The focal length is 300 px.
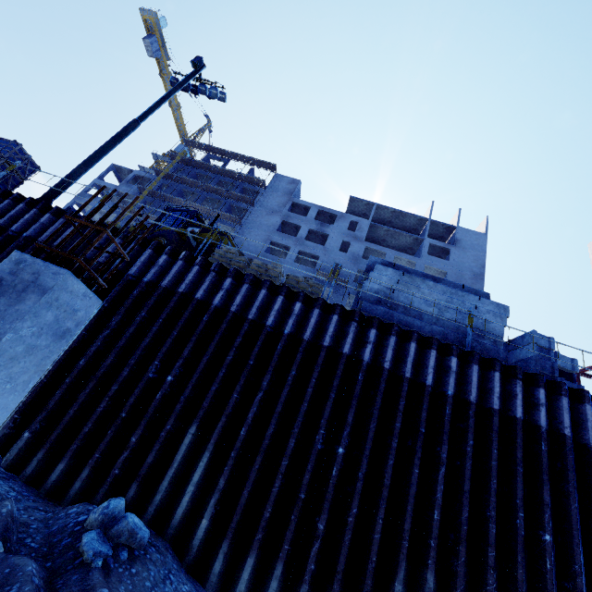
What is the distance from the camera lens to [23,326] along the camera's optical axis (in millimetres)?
2494

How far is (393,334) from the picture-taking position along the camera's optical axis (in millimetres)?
7371

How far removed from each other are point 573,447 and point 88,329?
36.8 feet

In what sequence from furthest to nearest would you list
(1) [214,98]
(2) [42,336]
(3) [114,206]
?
(1) [214,98] > (3) [114,206] > (2) [42,336]

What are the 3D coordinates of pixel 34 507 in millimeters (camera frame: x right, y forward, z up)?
(-4355, 4934, -3523)

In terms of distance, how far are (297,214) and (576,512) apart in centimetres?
4376

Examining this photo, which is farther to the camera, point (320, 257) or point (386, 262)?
point (320, 257)

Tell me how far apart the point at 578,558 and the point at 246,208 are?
1569 inches

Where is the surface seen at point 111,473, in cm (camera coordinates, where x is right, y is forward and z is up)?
(-354, 568, -340)

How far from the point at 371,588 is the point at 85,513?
16.0 feet

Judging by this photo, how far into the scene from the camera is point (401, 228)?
4588 centimetres

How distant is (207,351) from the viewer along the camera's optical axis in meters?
6.96

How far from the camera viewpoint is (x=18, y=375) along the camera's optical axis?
2.59m

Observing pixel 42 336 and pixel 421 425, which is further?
pixel 421 425

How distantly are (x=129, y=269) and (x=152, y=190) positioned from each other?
127 feet

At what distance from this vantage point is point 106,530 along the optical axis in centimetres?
443

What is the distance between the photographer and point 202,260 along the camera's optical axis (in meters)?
8.24

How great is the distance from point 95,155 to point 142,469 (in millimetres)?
11450

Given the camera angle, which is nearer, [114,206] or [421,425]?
[114,206]

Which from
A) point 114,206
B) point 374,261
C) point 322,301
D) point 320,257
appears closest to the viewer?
point 114,206

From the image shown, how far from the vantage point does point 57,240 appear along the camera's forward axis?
27.5 feet

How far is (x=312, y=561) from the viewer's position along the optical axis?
5156 millimetres

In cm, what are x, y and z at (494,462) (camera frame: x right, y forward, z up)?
(406, 605, -339)
